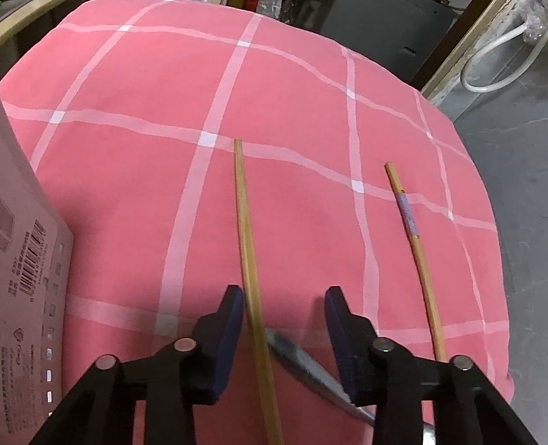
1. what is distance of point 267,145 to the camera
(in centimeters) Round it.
16 cm
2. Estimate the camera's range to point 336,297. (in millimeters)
109 mm
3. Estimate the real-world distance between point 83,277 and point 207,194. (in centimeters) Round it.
7 cm
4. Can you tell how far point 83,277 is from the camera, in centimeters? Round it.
10 cm
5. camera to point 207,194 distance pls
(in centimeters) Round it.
14 cm
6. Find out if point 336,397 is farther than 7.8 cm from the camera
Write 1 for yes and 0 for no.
1
